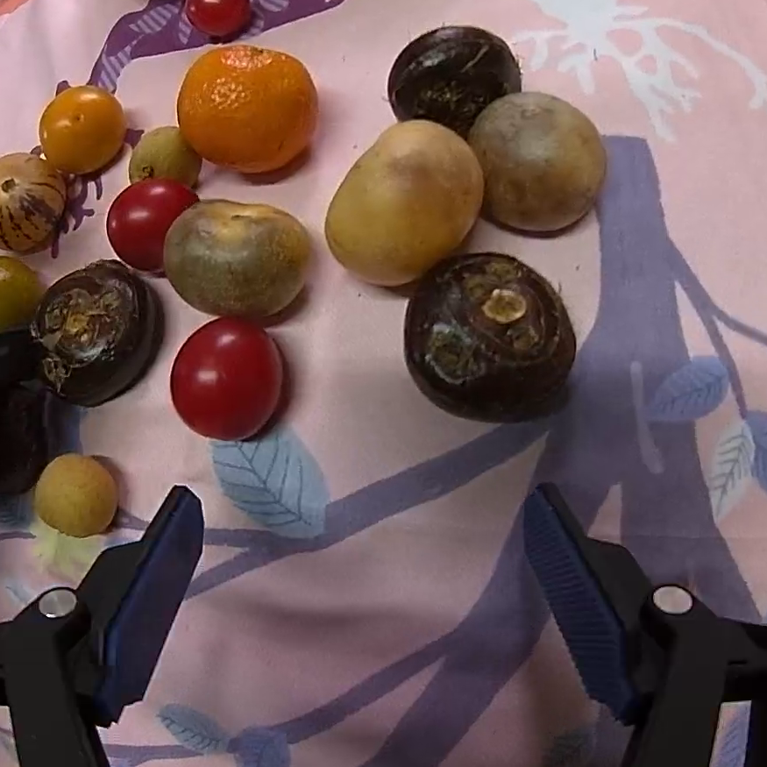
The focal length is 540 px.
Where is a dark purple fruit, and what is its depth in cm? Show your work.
Location: (487, 330)
Edge pixels: (404, 337), (575, 337)
Size in pixels = 575 − 404 = 171 px
True size ≈ 4.1 cm
Depth = focal length × true size ÷ size in pixels = 540 × 4.1 ÷ 171 = 12.9 cm
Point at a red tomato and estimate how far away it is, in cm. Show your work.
Location: (230, 369)
Edge pixels: (217, 438), (237, 318)
Size in pixels = √((237 − 217)² + (438 − 318)²) = 122 px
True size ≈ 3.2 cm
Depth = focal length × true size ÷ size in pixels = 540 × 3.2 ÷ 122 = 14.2 cm
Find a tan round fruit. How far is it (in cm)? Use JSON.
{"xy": [78, 500], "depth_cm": 13.5}
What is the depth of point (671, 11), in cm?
16.1
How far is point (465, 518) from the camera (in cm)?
13.0
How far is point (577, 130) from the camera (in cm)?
12.6
